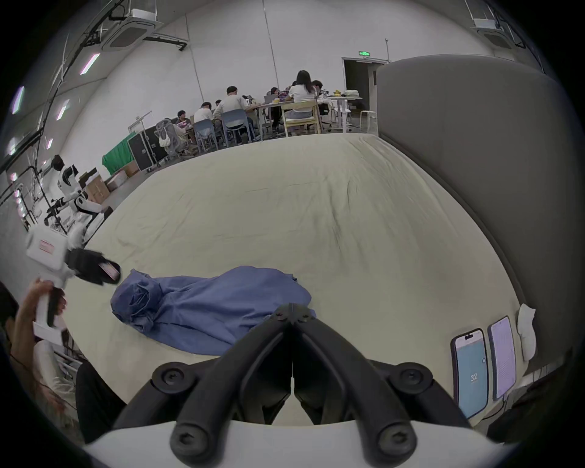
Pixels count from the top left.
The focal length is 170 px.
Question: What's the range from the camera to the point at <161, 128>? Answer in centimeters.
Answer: 247.6 cm.

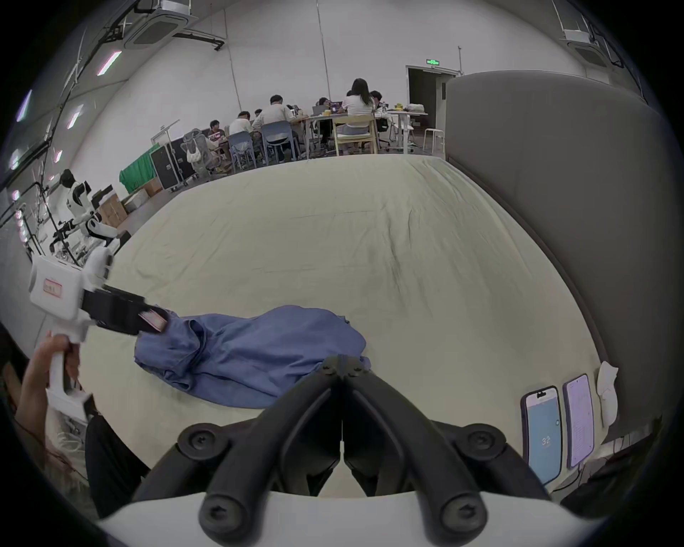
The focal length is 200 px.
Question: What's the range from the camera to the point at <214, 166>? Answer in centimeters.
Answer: 302.6 cm.

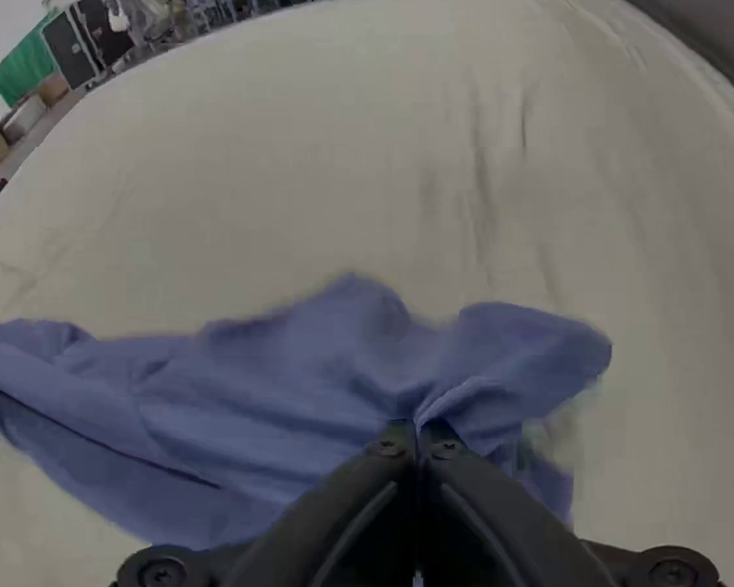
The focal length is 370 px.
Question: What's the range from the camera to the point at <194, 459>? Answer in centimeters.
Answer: 21.7 cm.

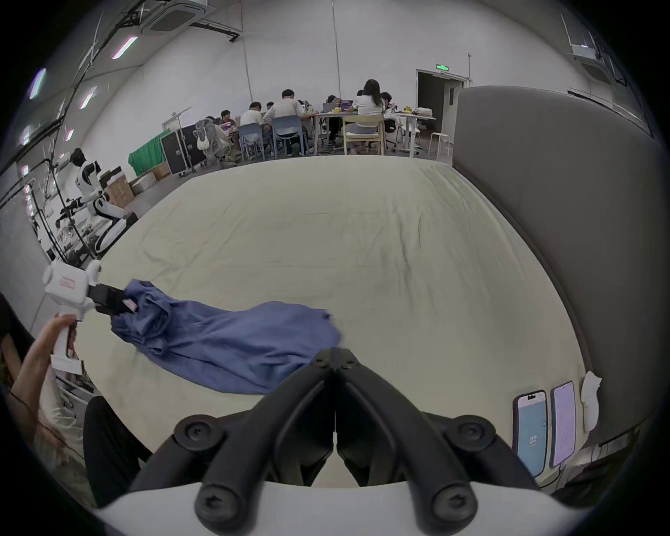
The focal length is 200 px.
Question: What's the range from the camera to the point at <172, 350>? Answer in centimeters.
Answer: 26.9 cm.

